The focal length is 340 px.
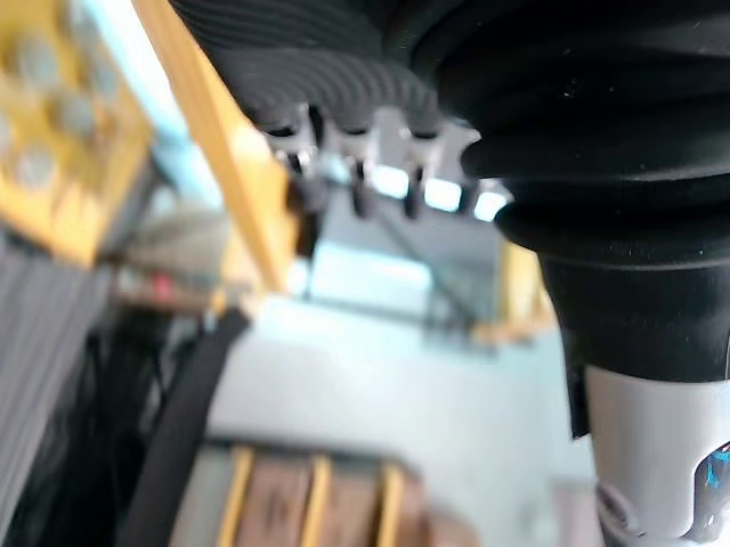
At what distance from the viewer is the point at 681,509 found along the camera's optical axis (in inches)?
3.42

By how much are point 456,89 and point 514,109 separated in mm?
12

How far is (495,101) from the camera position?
62mm

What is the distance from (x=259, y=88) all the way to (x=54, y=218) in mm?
1000

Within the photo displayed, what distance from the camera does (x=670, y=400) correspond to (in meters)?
0.075

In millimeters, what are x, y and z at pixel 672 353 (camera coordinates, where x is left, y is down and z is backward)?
(-60, 15, -71)

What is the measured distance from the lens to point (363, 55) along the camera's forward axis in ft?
0.250

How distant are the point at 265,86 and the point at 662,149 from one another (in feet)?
0.283

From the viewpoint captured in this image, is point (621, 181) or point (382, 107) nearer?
point (621, 181)

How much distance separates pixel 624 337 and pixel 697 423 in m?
0.025

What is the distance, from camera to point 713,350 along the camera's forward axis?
6.8cm

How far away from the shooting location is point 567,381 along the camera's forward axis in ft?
0.336

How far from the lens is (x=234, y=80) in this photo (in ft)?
0.296

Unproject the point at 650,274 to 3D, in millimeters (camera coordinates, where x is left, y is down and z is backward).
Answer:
(-52, -2, -66)

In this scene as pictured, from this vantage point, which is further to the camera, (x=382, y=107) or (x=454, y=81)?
(x=382, y=107)

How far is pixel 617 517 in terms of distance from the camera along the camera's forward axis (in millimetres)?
104

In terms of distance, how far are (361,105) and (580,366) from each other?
90 millimetres

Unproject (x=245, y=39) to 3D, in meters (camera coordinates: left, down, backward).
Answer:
(0.028, -0.053, -0.076)

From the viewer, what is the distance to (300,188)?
14.8 cm
